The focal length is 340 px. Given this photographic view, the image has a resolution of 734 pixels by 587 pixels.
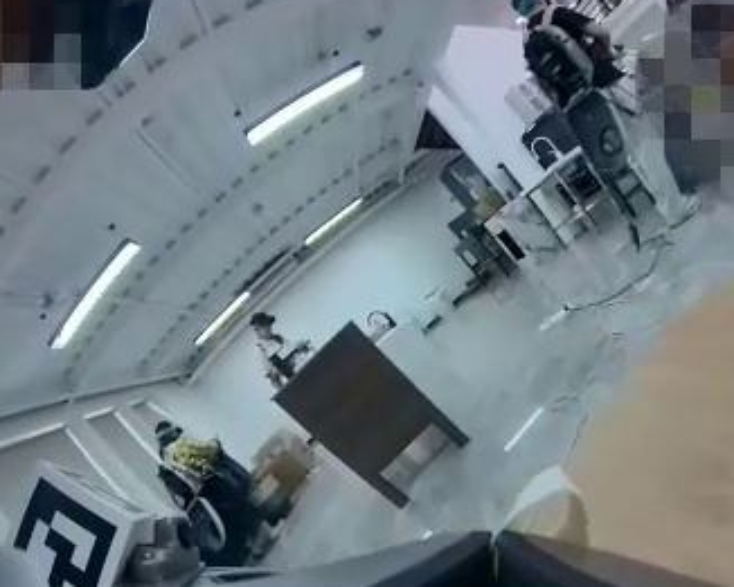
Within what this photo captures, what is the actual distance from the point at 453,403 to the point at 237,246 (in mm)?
4040

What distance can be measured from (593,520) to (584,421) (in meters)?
0.890

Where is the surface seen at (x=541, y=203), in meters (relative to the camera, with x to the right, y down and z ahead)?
(1.873, -1.098, 3.516)

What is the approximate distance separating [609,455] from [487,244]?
479.8 cm

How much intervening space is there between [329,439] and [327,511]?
1.224 m

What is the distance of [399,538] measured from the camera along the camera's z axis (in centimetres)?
115.6

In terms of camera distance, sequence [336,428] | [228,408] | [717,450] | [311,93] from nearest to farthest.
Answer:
[717,450] → [336,428] → [311,93] → [228,408]

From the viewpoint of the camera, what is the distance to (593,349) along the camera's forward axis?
1157 mm

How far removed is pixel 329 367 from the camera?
1.416 metres

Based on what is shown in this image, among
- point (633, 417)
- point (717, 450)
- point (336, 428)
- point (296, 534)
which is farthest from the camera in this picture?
point (296, 534)

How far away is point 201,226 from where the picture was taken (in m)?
3.927

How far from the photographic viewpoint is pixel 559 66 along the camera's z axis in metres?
1.532

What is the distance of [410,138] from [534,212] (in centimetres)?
240.5

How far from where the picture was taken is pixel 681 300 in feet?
2.972

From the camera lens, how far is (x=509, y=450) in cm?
105.9

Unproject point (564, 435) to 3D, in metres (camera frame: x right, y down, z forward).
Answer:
(0.600, 0.441, 0.877)

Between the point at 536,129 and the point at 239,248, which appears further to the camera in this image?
the point at 239,248

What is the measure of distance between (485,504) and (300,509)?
8.450 feet

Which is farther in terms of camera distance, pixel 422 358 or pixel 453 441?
pixel 422 358

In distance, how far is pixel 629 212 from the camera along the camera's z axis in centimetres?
226.5

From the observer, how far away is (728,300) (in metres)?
0.201

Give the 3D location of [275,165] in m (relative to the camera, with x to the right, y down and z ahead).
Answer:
(-1.045, -1.415, 3.983)

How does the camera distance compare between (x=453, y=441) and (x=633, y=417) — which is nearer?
(x=633, y=417)
